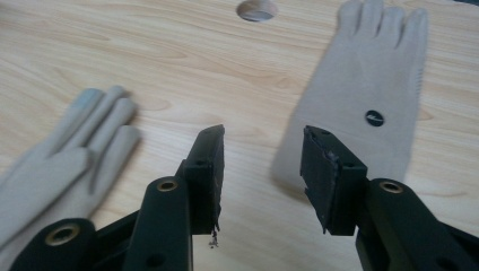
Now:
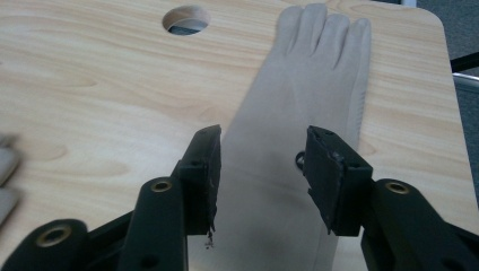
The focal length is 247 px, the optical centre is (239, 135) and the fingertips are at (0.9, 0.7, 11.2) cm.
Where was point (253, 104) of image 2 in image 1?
[325, 74]
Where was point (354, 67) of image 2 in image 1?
[413, 47]
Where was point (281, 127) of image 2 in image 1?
[351, 91]
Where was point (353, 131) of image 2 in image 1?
[412, 99]
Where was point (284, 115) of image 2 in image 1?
[352, 83]
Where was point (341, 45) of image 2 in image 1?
[401, 30]
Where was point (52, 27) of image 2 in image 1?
[145, 13]
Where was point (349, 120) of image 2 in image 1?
[409, 90]
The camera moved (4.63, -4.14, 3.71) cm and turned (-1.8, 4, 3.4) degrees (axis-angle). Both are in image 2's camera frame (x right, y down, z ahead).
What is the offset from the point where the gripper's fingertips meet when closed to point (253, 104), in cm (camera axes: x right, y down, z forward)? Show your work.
Match in image 1: (325, 74)
Lens distortion: small
Without the rotation = (325, 74) rotated by (1.8, -4, -3.4) degrees = (303, 63)
Parallax in x = 303 - 253 = 50 px
Pixels from centre = 303 - 239 = 64 px
Depth = (focal length * move right - pixels from centre * move ahead) / parallax = (247 * 4.63 - 64 * 3.71) / 50 = (1143.61 - 237.44) / 50 = 906.17 / 50 = 18.1 cm
Right of the camera = (x - centre x) * depth / focal length = (253 - 239) * 18.1 / 247 = 1.0 cm
Down from the camera = (y - centre y) * depth / focal length = (104 - 135) * 18.1 / 247 = -2.3 cm
From the fingertips = (right, down, depth) - fingertips = (1.0, -2.3, 18.1) - (0.9, 0.7, 11.2) = (0.1, -3.0, 6.9) cm
Between the fingers? no
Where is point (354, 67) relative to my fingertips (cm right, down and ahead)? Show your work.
Match in image 1: (413, 47)
Lens distortion: small
Without the rotation = (413, 47) rotated by (1.8, -4, -3.4) degrees = (385, 33)
Parallax in y = 33 - 67 = -34 px
Pixels from centre = 33 - 135 = -102 px
Depth = (focal length * move down - pixels from centre * move ahead) / parallax = (247 * (-4.14) - (-102) * 3.71) / (-34) = (-1022.58 - (-378.42)) / (-34) = -644.16 / (-34) = 18.9 cm
Right of the camera = (x - centre x) * depth / focal length = (354 - 239) * 18.9 / 247 = 8.8 cm
Down from the camera = (y - centre y) * depth / focal length = (67 - 135) * 18.9 / 247 = -5.2 cm
From the fingertips = (right, down, depth) - fingertips = (8.8, -5.2, 18.9) - (0.9, 0.7, 11.2) = (7.9, -5.9, 7.7) cm
Between the fingers? no
